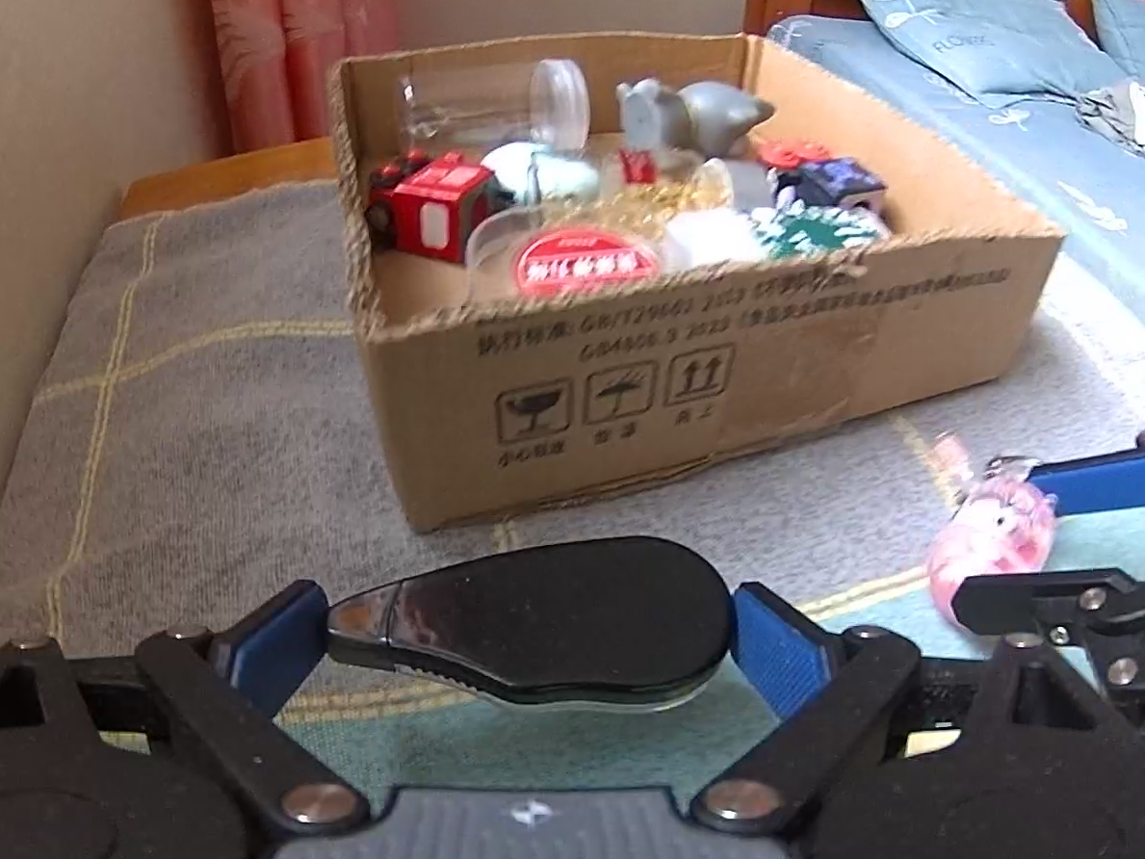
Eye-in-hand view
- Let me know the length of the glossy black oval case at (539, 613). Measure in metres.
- 0.080 m
